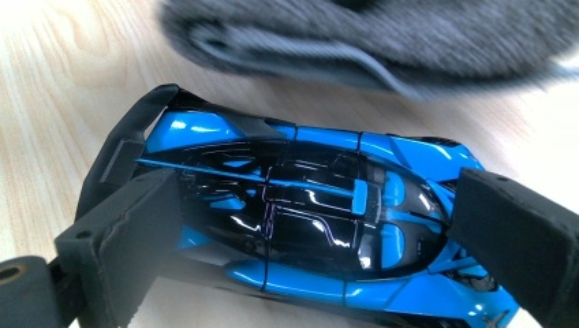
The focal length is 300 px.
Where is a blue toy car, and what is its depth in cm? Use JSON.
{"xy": [316, 202], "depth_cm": 9.1}
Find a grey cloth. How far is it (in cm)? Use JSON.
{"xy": [422, 48], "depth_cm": 10.4}
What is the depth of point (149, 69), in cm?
16.8
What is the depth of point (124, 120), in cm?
11.0
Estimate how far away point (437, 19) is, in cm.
9.9
